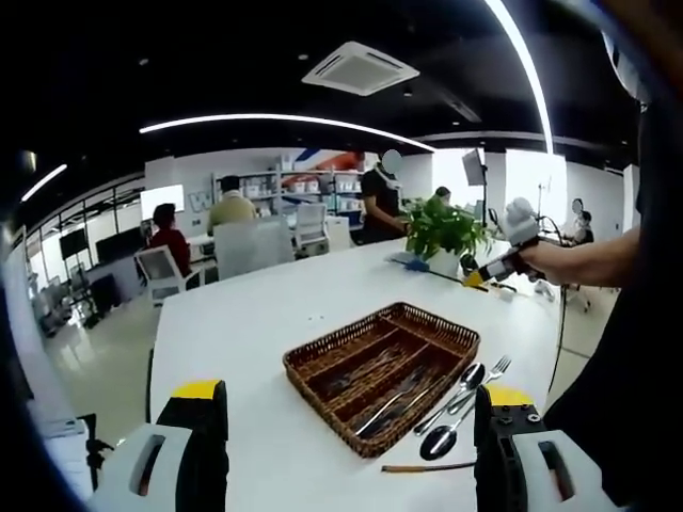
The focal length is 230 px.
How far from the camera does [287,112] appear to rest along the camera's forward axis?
3001 mm

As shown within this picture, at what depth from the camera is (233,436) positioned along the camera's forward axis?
0.252 m

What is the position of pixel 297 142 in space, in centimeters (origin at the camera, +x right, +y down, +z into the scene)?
(-129.5, -303.9, 434.5)

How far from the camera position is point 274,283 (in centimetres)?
87.8

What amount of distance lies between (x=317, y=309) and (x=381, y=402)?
0.385m

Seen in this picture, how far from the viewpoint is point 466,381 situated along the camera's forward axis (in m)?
0.359

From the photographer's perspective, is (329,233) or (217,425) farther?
(329,233)

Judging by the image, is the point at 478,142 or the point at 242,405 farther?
the point at 478,142

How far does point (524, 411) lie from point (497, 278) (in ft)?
1.119

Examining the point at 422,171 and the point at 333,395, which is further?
the point at 422,171

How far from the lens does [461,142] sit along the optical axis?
14.683 feet

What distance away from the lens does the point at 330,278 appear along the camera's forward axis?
90.9 centimetres

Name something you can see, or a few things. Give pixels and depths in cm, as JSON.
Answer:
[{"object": "bench", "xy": [245, 320], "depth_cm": 58.8}, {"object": "fork", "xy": [497, 370], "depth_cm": 38.0}, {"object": "tray", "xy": [381, 362], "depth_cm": 43.7}, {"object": "potted plant", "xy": [440, 229], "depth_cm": 80.7}]

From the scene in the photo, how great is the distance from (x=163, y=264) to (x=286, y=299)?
53.38 inches

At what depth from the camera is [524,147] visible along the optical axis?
10.818 feet

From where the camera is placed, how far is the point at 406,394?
353 mm

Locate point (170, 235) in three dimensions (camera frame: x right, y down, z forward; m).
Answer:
(-1.464, -0.326, 1.324)

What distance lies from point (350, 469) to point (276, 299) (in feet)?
1.960
